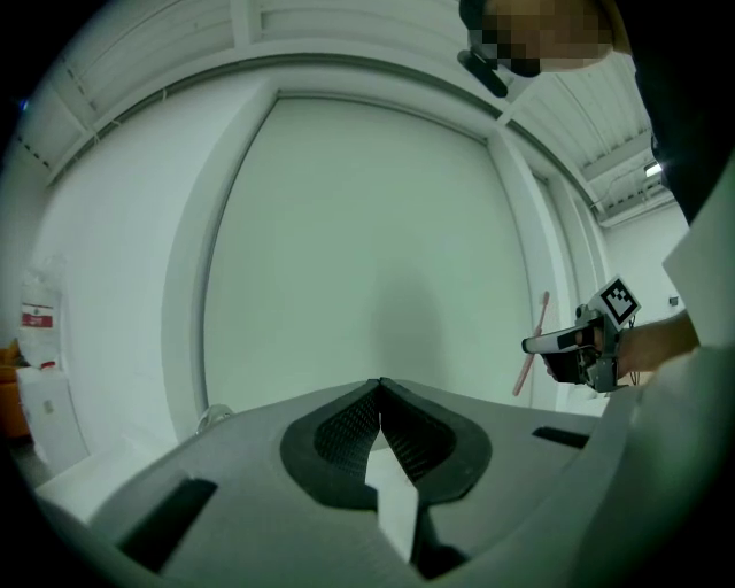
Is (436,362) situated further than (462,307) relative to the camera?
No

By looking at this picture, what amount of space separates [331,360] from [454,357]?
17.96 inches

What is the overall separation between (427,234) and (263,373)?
0.77 meters

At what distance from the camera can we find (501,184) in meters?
0.92

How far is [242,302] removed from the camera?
0.48 m

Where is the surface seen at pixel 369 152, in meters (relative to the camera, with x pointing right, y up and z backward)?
(-0.006, 0.665, -0.681)

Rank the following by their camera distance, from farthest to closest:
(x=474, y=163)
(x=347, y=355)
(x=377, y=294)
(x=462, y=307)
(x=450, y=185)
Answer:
(x=474, y=163), (x=450, y=185), (x=462, y=307), (x=377, y=294), (x=347, y=355)

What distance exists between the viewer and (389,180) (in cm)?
67.3

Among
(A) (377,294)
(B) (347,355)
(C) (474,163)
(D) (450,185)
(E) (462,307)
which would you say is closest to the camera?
(B) (347,355)

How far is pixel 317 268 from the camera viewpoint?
54.6 cm

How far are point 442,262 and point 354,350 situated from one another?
477 millimetres

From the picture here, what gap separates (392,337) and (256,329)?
1.430ft

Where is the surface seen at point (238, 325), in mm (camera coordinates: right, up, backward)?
(-415, -101, -463)

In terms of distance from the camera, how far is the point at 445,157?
0.80m

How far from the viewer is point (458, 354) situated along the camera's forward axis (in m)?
0.61

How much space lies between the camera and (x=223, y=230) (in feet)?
1.61

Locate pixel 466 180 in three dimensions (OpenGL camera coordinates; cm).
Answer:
(54.6, 64.1, -80.7)

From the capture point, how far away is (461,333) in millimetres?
630

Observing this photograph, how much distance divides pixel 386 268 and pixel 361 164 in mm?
490

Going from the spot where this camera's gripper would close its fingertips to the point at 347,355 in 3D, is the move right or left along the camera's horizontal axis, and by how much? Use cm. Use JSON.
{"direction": "left", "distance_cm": 8.1}

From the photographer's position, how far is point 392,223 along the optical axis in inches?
25.03

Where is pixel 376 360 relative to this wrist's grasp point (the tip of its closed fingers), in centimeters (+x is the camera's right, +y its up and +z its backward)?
(1.0, -16.4, -43.1)

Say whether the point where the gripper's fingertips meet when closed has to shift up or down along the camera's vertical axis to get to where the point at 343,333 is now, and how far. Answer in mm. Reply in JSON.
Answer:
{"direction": "down", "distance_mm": 73}

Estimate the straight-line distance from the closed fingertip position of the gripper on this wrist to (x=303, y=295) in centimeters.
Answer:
46.9

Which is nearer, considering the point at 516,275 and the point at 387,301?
the point at 387,301

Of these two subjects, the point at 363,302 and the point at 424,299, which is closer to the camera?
the point at 363,302

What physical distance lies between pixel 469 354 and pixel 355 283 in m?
0.53
